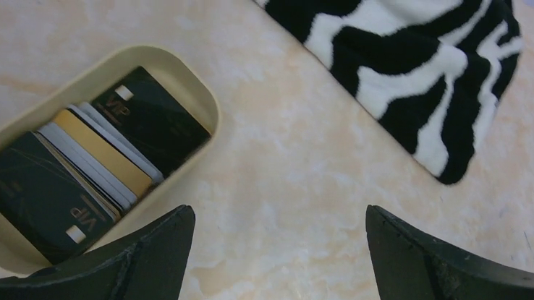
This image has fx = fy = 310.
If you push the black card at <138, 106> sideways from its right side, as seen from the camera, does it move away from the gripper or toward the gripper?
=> away from the gripper
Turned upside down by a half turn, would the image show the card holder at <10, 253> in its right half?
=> yes
